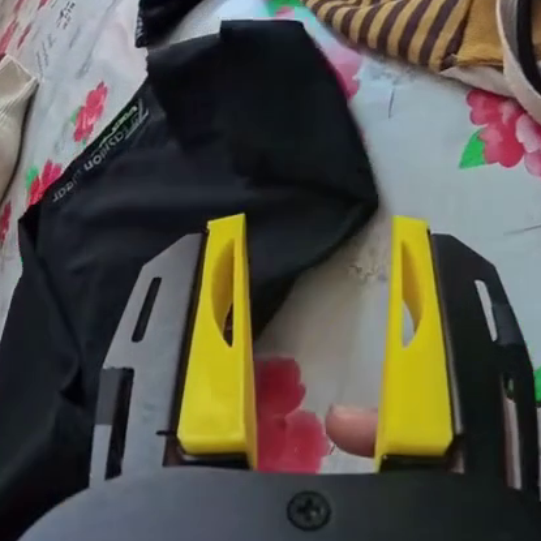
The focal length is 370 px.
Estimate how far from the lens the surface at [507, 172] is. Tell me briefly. The z-distance from the camera to the surface at [507, 172] is 14.7 cm.
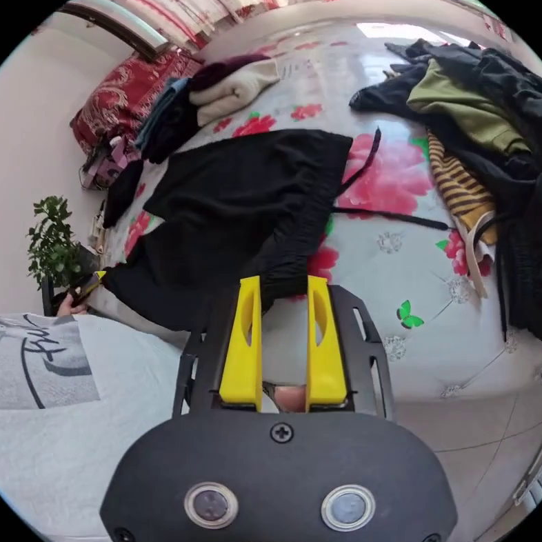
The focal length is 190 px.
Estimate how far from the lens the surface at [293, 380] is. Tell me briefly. The z-distance from the camera to the surface at [293, 380] is 25.0 cm.
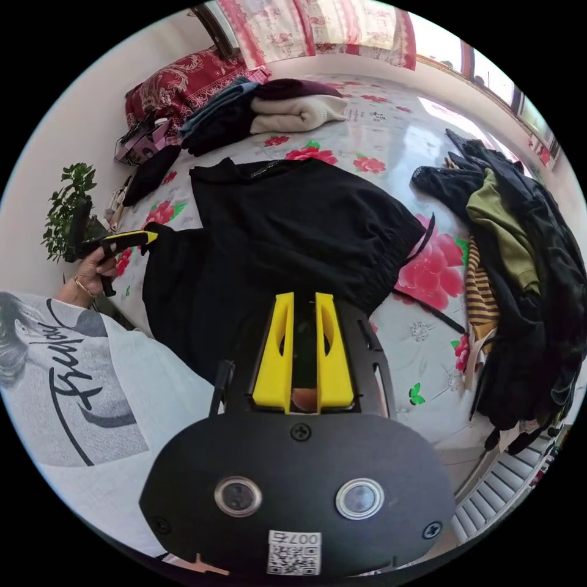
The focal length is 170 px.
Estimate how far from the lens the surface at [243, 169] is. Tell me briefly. The z-distance from the camera to the surface at [243, 169] is 37.4 cm.
